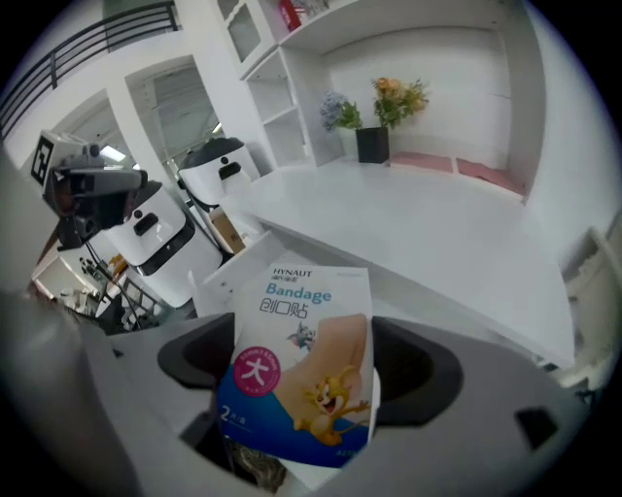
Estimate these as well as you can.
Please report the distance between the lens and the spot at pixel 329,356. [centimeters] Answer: 6.8 cm
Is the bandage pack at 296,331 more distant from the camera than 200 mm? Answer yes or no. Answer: no
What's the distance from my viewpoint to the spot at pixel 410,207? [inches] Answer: 9.2 in
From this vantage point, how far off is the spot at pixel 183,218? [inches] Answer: 32.7 in
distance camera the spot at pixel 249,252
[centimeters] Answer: 34.1 cm
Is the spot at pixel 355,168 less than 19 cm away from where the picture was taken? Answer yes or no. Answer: no
